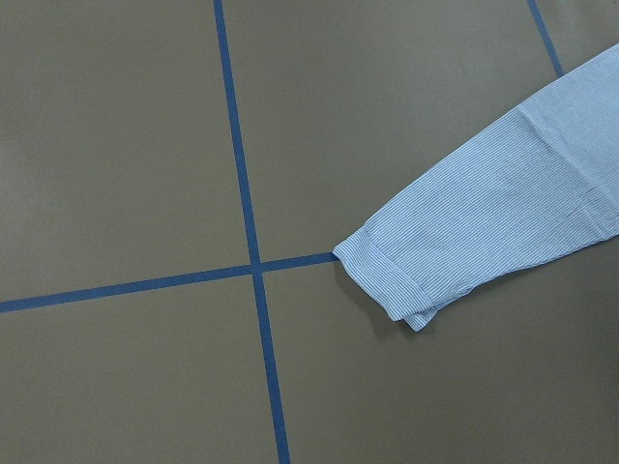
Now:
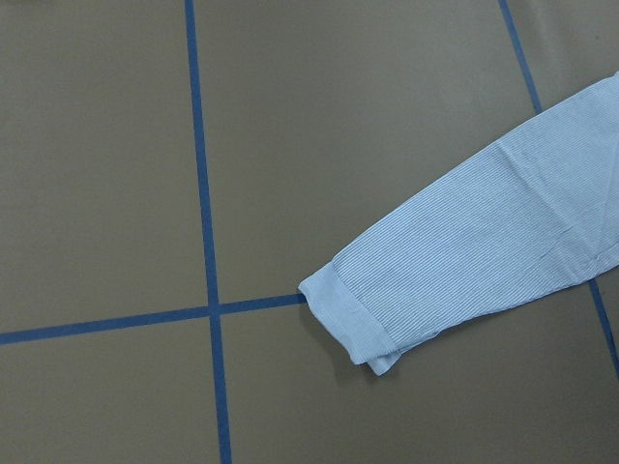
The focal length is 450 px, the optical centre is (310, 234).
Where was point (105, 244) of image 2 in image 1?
[148, 212]
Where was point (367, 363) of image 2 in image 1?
[404, 320]
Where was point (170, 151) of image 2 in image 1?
[205, 123]
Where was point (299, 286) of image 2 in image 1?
[334, 250]
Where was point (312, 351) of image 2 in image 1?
[351, 309]
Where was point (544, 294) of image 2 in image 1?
[571, 251]
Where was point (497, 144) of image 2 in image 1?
[518, 109]
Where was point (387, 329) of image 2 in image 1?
[422, 287]
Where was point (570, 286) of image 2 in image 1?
[597, 242]
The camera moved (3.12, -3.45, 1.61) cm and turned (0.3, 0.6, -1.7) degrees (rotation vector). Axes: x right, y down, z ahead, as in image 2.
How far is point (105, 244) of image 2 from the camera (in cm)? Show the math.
Same point in image 1: (148, 212)
Lens distortion: small
Corrected for the turn = (148, 212) rotated by (-0.3, -0.6, 1.7) degrees = (143, 209)
Disparity in x = 143 - 105 = 38 px
Pixels from centre = 143 - 310 = -167 px
Depth = (focal length * move right - pixels from centre * move ahead) / disparity = (450 * 3.12 - (-167) * 1.61) / 38 = (1404 - (-268.87)) / 38 = 1672.87 / 38 = 44.0 cm
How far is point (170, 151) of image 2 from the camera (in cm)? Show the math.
Same point in image 1: (205, 123)
Lens distortion: small
Corrected for the turn = (205, 123) rotated by (-0.3, -0.6, 1.7) degrees = (203, 122)
Disparity in x = 203 - 170 = 33 px
Pixels from centre = 203 - 310 = -107 px
Depth = (focal length * move right - pixels from centre * move ahead) / disparity = (450 * 3.12 - (-107) * 1.61) / 33 = (1404 - (-172.27)) / 33 = 1576.27 / 33 = 47.8 cm
